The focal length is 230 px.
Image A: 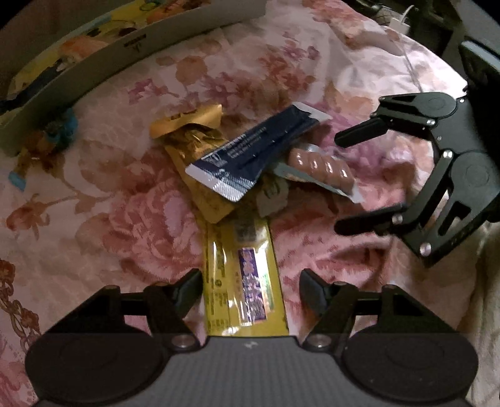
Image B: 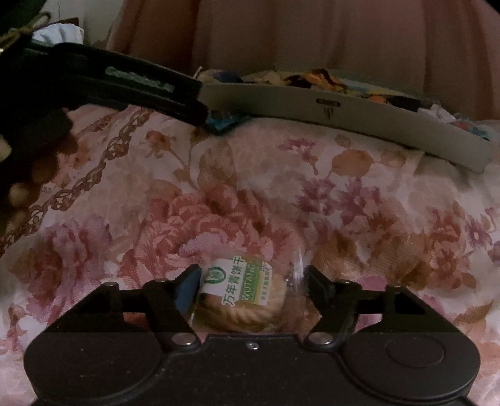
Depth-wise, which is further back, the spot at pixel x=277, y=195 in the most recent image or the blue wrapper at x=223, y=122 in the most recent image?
The blue wrapper at x=223, y=122 in the most recent image
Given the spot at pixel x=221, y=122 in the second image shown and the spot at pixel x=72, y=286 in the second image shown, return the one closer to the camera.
The spot at pixel x=72, y=286 in the second image shown
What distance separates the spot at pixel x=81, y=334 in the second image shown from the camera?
4.6 centimeters
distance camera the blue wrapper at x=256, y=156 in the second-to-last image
16.5 centimeters
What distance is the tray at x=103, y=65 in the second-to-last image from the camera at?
14.9 centimeters
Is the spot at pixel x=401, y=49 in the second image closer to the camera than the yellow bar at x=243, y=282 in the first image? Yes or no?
No
